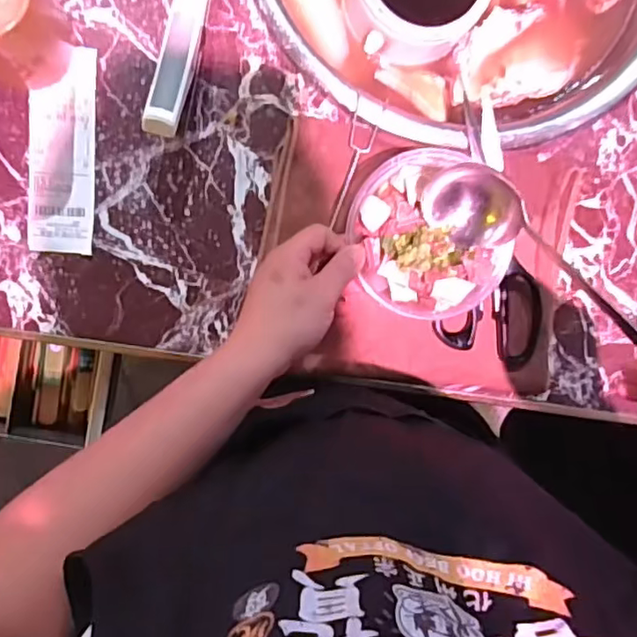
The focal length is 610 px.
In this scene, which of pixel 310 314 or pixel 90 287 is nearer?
pixel 310 314

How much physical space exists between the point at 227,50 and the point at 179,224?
160mm

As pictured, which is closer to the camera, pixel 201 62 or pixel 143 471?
pixel 143 471

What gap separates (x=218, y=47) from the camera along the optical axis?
540mm

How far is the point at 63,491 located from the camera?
35.5 cm

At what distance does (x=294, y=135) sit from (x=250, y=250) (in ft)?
0.36

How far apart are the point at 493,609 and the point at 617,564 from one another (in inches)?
3.66

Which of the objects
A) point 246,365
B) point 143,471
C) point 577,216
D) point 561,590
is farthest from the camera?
point 577,216

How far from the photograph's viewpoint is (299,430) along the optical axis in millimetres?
418

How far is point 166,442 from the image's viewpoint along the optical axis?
0.39 metres

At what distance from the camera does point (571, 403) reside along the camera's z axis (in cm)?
60.1

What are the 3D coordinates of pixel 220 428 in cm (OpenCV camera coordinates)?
(-6.8, 7.6, 41.6)

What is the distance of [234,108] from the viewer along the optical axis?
21.45 inches

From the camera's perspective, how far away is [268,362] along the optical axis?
0.43 metres

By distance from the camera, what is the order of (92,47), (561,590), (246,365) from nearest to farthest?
(561,590) → (246,365) → (92,47)

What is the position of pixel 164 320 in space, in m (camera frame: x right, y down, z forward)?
(-0.141, 0.002, 0.553)

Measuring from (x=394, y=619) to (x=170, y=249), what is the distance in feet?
1.29

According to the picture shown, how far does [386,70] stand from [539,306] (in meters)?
0.27

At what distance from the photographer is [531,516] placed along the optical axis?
32.9cm

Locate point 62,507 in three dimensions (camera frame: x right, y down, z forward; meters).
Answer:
(-0.148, 0.109, 0.349)

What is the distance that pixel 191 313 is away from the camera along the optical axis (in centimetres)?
55.6

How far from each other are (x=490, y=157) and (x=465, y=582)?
15.44 inches

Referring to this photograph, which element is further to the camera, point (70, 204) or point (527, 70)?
point (527, 70)
